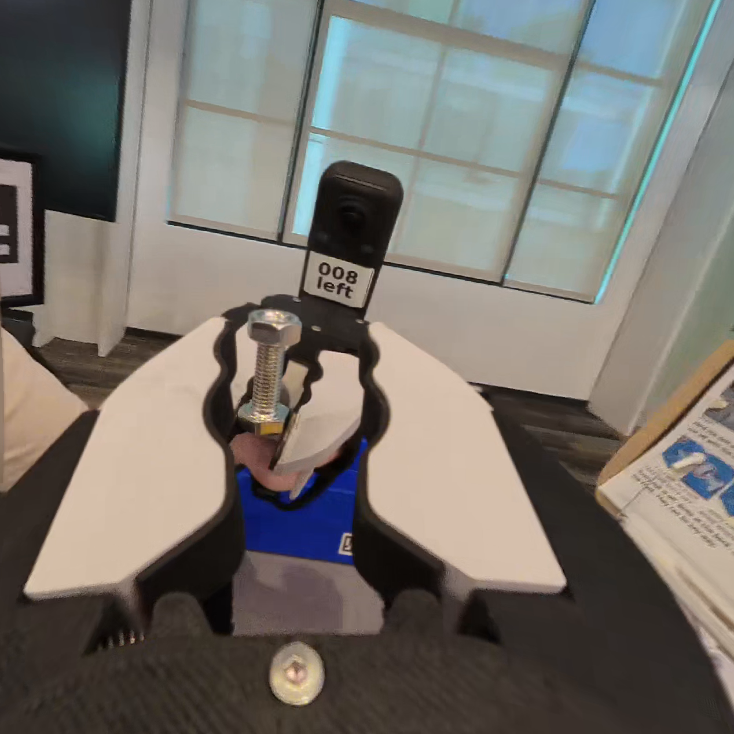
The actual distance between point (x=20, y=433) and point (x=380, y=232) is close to 35 centimeters.
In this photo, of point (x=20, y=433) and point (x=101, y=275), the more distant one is point (x=101, y=275).
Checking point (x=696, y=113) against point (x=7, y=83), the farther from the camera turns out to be point (x=696, y=113).
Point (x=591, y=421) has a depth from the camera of 350 centimeters.
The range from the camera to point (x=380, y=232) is 25 centimeters.
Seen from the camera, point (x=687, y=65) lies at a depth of 307 centimeters.
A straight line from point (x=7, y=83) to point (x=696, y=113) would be 367 centimeters long.
